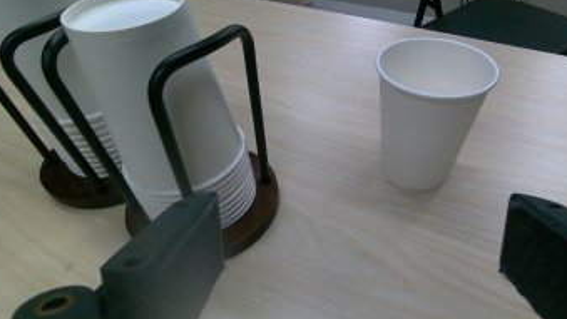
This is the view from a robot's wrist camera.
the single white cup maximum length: 102 millimetres.
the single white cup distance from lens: 209 millimetres.
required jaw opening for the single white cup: 61 millimetres.
